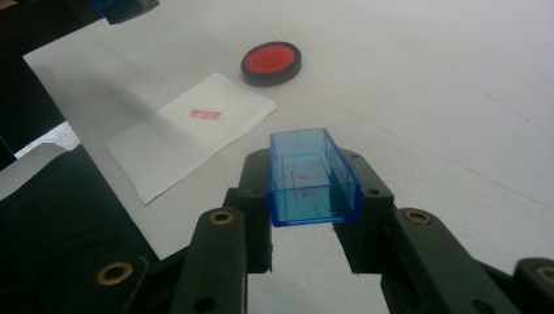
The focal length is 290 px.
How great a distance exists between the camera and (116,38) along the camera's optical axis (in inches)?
17.93

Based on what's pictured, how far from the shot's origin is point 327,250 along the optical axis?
0.190m

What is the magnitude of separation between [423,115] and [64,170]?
361mm

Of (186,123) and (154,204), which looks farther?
(186,123)

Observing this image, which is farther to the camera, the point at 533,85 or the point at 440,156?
the point at 533,85

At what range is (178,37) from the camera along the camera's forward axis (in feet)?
1.382

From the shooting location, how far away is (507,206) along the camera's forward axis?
0.186 meters

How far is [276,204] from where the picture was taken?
3.08 inches

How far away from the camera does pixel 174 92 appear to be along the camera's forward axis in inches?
13.18

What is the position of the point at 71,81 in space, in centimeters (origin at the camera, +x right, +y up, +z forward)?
(-28.7, 10.4, 39.4)

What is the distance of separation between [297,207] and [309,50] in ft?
0.974

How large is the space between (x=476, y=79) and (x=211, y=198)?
263 millimetres

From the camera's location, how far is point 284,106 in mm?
285

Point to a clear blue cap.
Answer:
(307, 196)

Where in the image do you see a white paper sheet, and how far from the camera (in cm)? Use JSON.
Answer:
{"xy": [190, 135], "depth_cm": 28.4}

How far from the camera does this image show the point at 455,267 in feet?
0.178

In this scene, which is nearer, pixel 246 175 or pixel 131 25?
pixel 246 175

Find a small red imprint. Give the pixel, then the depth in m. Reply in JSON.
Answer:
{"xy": [204, 117], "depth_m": 0.297}

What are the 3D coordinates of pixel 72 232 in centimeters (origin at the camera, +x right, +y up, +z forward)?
(-17.2, -6.4, 23.7)

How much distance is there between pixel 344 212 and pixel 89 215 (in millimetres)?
252
